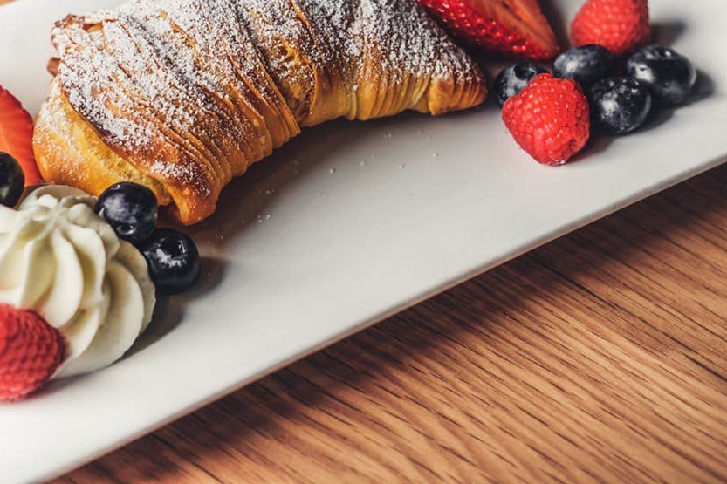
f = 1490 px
What is the Euclidean distance between the whipped cream swirl at (46,276) and the surface at (626,351)? Answer: 114mm
Looking at this photo, is the raspberry at (2,352) or the pastry at (234,79) farther from where the picture was taken? Answer: The pastry
quick q: the surface at (616,166) under 700mm from the cam? Return a boolean. Answer: True
I want to know how far the whipped cream swirl at (46,276) is from the camera. Answer: 276mm
Please estimate how far the pastry at (234,79) lies from the raspberry at (2,352). Answer: 75mm
